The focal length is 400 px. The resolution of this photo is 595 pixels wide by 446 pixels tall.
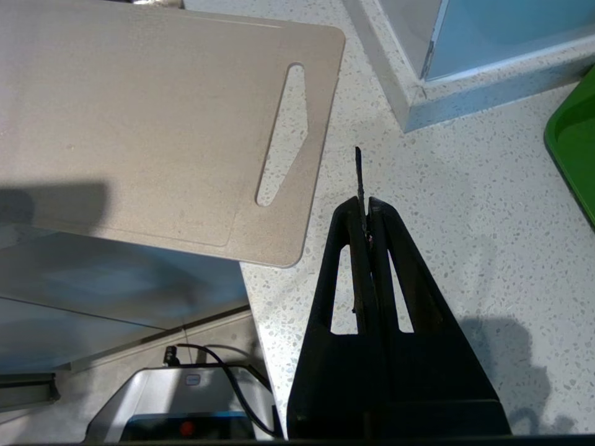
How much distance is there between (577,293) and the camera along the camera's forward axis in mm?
297

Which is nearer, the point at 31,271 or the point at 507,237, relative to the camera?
the point at 507,237

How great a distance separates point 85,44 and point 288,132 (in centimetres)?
23.5

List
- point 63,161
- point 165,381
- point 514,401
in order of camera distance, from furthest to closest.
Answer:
point 165,381
point 63,161
point 514,401

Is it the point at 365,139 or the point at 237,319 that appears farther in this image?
the point at 237,319

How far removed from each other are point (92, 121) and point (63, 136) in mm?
28

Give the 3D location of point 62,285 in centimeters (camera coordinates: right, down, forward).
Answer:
(-30.9, 8.3, 55.1)

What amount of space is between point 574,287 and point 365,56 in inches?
10.85

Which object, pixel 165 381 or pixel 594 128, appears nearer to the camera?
pixel 594 128

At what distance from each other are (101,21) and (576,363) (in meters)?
0.535

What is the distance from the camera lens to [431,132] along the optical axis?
1.153 feet

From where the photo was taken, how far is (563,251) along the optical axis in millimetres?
309

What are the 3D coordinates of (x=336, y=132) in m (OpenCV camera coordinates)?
(0.035, -0.080, 0.357)

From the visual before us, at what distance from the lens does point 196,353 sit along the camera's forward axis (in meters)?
1.211

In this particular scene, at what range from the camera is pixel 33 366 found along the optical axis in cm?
109.9

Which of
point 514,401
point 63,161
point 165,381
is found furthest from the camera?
point 165,381

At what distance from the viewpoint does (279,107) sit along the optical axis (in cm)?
37.0

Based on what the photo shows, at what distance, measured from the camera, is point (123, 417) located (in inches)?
39.10

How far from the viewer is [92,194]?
35.5 centimetres

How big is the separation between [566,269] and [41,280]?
571 mm

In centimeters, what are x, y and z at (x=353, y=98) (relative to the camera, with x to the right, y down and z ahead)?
(5.2, -11.5, 37.0)

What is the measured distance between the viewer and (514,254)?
0.310 meters

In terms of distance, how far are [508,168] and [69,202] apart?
37.8 centimetres
